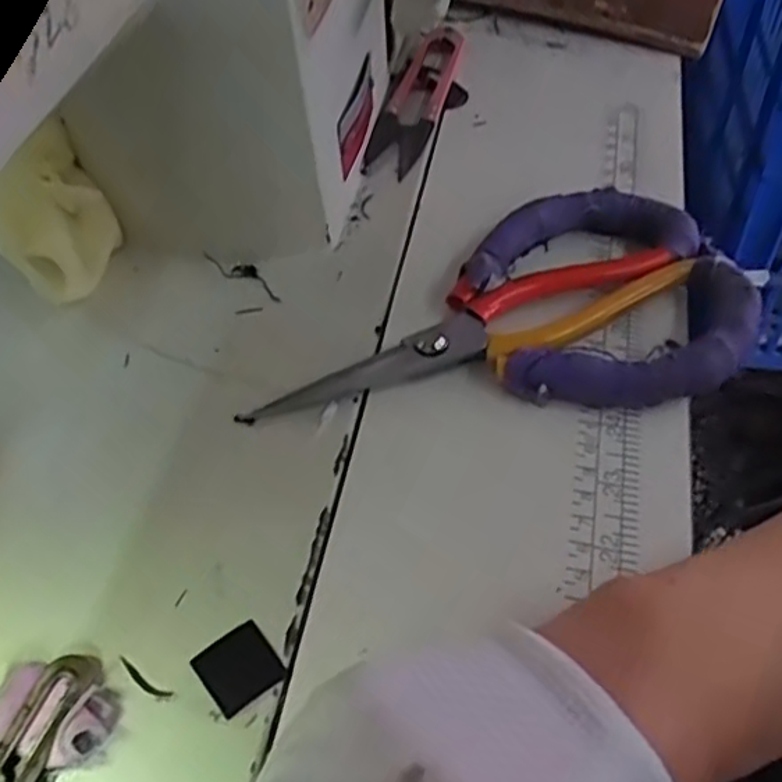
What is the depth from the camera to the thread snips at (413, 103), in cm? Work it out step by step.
Edges: (460, 34), (364, 176)
Physical size parallel to the image plane: about 8.8 cm
Size in pixels = sqrt((460 - 364)^2 + (176 - 34)^2) = 171 px
Focal length: about 820 px
Distance from the camera = focal length * physical size / size in pixels = 820 * 8.8 / 171 = 42.2 cm
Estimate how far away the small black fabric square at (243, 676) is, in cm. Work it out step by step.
Edges: (206, 690), (271, 644)
Physical size parallel to the image plane: about 2.4 cm
Size in pixels = sqrt((271 - 206)^2 + (690 - 644)^2) = 80 px
Distance from the camera = focal length * physical size / size in pixels = 820 * 2.4 / 80 = 24.6 cm
